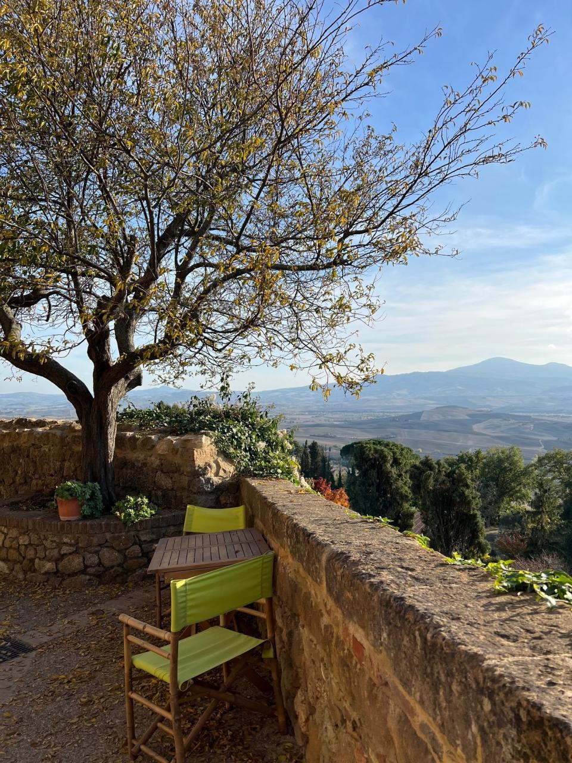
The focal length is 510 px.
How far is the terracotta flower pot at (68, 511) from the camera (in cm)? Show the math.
Opposite edges: (57, 509), (81, 509)
Actual span: about 26.8 cm
Span in the image = 81 - 57 = 24 px
Distance = focal length * actual span / span in the image = 510 * 26.8 / 24 = 569.5 cm
